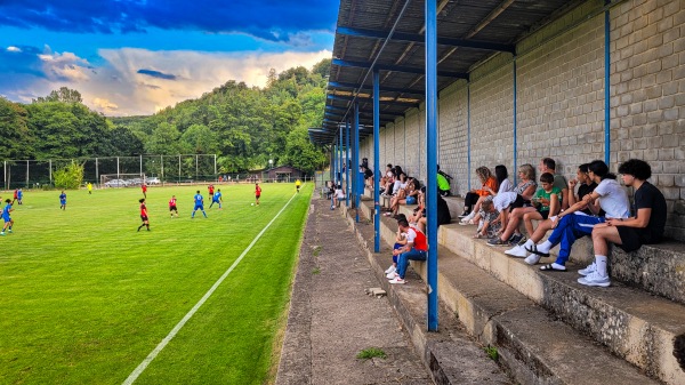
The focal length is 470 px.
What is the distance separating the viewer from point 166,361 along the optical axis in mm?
5637

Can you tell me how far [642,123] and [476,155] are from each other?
6288mm

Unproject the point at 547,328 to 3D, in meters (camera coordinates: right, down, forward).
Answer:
(1.81, 1.20, 4.18)

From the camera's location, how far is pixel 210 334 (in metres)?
6.55

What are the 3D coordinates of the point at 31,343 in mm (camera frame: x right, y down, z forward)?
(-4215, 2042, 6402)

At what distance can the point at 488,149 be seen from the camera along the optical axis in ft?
36.1

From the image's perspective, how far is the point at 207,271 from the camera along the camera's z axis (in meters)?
10.7

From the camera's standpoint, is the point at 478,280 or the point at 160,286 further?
the point at 160,286

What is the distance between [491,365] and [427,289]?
41.3 inches

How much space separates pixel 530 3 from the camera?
7.40 metres

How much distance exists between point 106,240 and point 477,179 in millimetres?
12176

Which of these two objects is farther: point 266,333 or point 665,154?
point 266,333

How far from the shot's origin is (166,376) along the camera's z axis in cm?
524

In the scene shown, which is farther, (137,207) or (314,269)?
(137,207)

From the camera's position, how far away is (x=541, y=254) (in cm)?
527

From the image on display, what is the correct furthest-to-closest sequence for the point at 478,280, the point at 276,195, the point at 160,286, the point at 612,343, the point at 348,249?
the point at 276,195, the point at 348,249, the point at 160,286, the point at 478,280, the point at 612,343

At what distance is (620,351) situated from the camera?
3.57m

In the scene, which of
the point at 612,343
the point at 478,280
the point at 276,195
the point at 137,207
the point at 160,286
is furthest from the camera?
the point at 276,195

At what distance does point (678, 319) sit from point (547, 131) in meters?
5.12

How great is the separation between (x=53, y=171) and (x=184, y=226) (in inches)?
2829

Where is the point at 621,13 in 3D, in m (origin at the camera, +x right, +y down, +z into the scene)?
(3.45, -2.21, 5.83)

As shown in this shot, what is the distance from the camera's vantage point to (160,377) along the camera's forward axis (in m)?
5.21

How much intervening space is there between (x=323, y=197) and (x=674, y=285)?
30.1 meters
